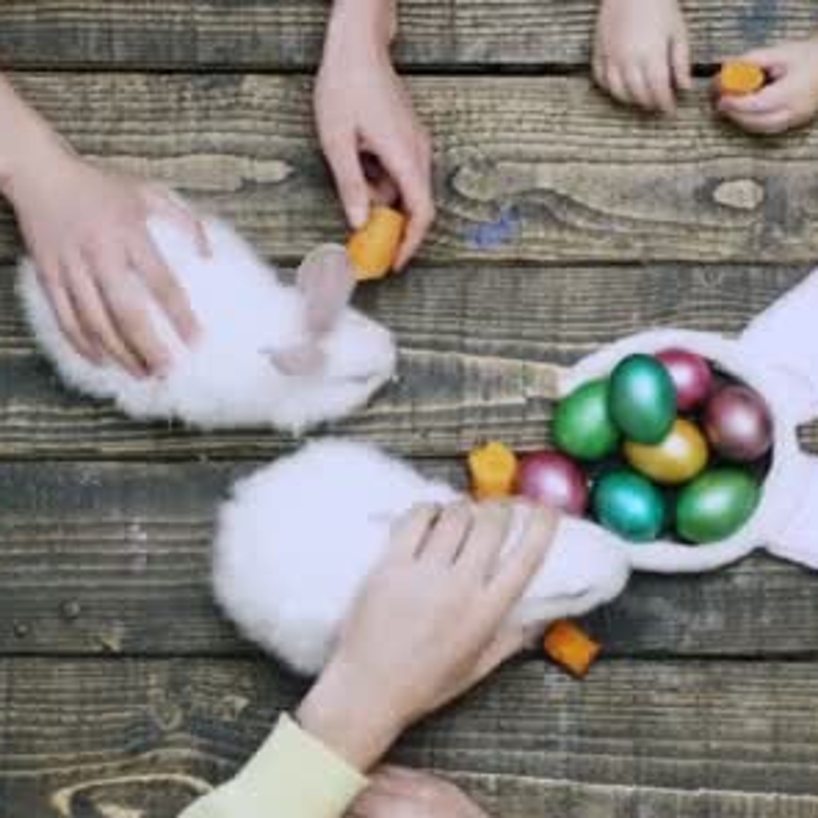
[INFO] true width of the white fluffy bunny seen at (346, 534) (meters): 0.146
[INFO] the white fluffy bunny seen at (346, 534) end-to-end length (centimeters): 25.3
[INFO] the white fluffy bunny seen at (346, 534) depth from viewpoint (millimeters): 1653
